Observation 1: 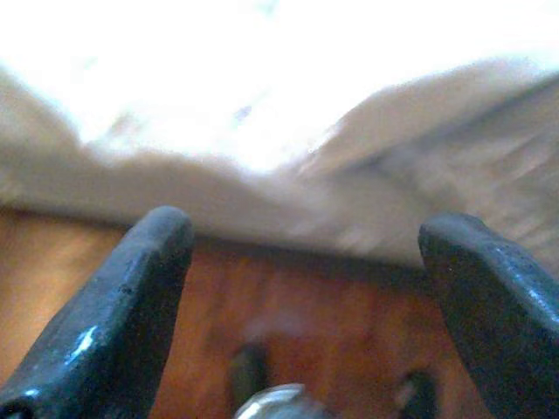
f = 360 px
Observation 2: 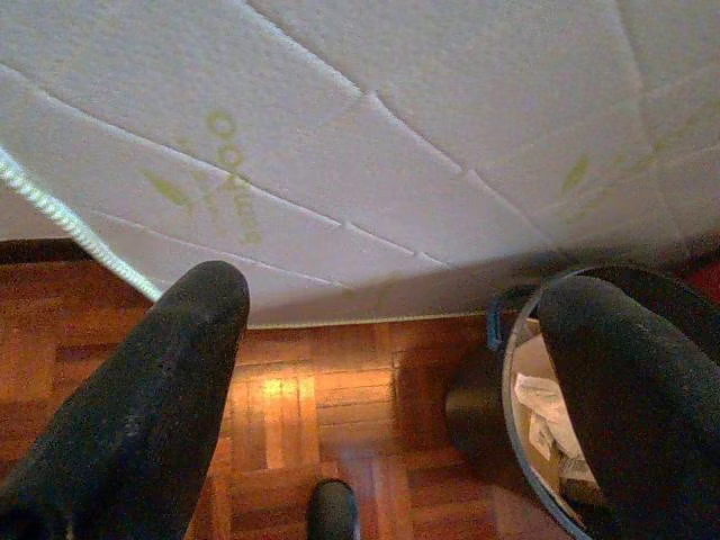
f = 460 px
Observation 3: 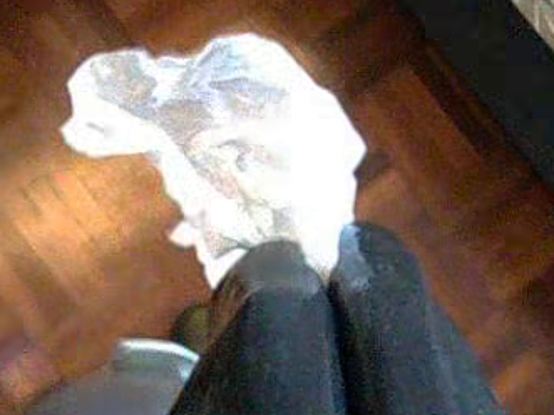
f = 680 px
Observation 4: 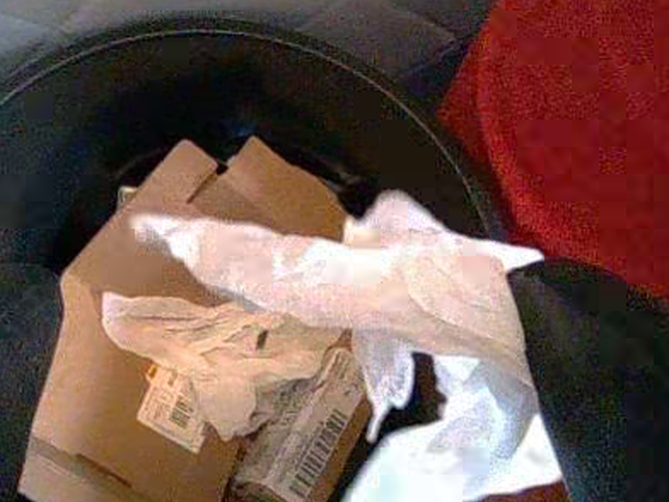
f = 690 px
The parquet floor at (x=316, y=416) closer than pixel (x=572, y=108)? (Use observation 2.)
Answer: no
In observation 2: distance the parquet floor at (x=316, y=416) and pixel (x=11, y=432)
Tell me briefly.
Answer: approx 39.0 cm
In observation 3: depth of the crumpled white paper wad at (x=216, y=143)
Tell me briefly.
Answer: Depth: 10.7 cm.
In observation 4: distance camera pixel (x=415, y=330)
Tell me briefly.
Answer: Approximately 11.0 cm.
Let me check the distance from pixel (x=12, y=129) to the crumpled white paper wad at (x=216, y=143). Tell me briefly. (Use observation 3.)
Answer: I get 57.8 cm.
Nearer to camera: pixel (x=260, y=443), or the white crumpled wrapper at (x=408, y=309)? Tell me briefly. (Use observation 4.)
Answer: The white crumpled wrapper at (x=408, y=309), I think.
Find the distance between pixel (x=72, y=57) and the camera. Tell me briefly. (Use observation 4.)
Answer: That's 29.6 cm.
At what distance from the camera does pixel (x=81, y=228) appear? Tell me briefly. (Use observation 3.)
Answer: Roughly 62.5 cm.
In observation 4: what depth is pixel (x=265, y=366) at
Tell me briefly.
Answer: Estimated at 35.4 cm.
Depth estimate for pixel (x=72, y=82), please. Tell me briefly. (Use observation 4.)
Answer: 30.8 cm, roughly.
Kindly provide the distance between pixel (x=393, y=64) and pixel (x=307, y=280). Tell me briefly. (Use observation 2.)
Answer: Looks like 27.5 cm.
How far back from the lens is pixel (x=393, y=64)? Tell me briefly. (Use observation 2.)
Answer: 18.1 cm from the camera.
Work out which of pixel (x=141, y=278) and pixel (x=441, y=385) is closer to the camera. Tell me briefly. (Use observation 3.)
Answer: Pixel (x=441, y=385) is in front.
